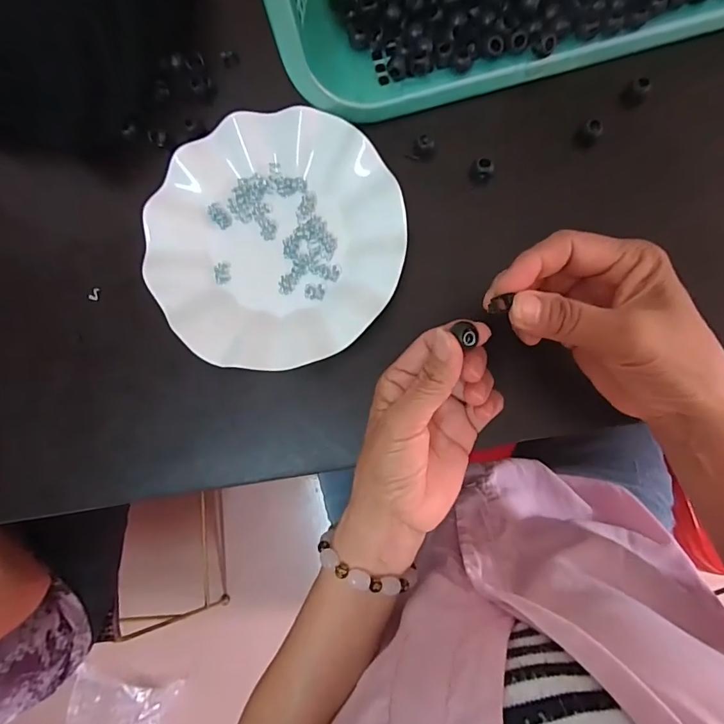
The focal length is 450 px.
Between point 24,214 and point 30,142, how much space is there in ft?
0.181

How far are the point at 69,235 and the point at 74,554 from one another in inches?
20.84

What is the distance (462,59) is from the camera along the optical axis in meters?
0.314

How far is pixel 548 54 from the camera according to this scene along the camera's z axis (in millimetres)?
314

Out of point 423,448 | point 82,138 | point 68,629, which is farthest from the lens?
point 68,629

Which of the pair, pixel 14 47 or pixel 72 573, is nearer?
pixel 14 47

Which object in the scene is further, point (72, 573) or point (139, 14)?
point (72, 573)

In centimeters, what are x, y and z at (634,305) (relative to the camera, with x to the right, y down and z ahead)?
(13.2, -2.7, 21.7)

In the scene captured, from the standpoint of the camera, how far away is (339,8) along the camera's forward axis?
336mm

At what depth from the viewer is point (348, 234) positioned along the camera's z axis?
1.084ft

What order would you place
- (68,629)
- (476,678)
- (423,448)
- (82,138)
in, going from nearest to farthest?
1. (476,678)
2. (423,448)
3. (82,138)
4. (68,629)

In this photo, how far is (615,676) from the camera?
0.177 metres

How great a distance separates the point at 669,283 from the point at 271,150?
0.896ft

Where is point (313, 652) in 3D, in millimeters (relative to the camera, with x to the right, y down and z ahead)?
(-31, 184, 282)

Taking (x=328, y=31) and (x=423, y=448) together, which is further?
(x=328, y=31)

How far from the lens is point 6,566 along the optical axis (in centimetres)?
49.2

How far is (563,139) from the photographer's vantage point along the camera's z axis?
33.8 cm

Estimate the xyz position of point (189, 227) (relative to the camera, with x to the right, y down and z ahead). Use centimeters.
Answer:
(-12.8, -10.0, 33.2)

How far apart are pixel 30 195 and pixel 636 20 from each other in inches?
18.26

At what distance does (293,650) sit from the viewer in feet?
0.951

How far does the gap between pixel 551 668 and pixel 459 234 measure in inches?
10.88

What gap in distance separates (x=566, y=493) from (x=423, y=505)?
204 mm

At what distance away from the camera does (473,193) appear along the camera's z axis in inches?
13.40
